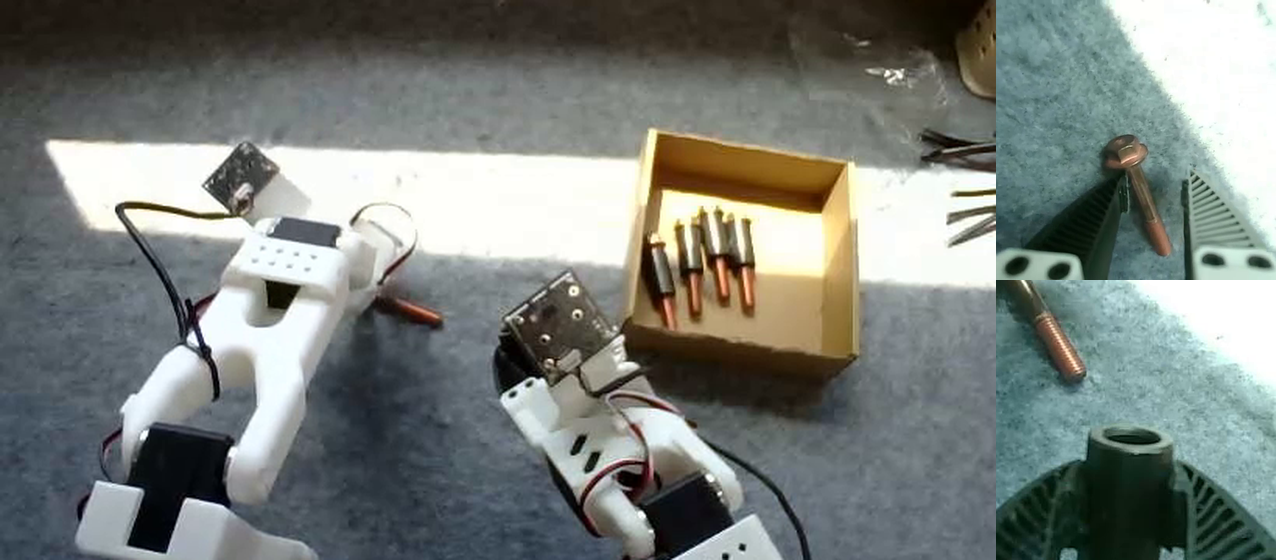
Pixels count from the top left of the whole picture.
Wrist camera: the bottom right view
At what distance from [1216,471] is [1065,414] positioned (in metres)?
0.063

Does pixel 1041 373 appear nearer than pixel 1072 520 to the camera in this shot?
No

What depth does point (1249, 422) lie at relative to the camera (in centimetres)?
22.6

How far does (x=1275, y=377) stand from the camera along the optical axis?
236 mm

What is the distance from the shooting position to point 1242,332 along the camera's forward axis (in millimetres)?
243

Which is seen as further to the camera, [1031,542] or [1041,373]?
[1041,373]

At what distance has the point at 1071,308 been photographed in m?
0.235

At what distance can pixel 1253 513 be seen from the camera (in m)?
0.211

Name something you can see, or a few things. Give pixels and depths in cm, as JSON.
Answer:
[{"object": "sleeve", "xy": [1128, 537], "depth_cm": 12.3}]

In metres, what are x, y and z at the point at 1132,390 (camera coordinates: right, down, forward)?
(-0.001, -0.012, 0.224)

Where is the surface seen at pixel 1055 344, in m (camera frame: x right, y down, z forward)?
(-0.032, -0.030, 0.221)

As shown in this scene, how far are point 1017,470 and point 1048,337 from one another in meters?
0.055

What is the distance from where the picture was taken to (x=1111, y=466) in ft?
0.400

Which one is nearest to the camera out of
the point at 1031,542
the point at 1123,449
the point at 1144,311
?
the point at 1031,542

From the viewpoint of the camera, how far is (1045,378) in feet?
0.726

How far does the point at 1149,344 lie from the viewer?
0.234 m

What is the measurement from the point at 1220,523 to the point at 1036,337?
0.145 meters
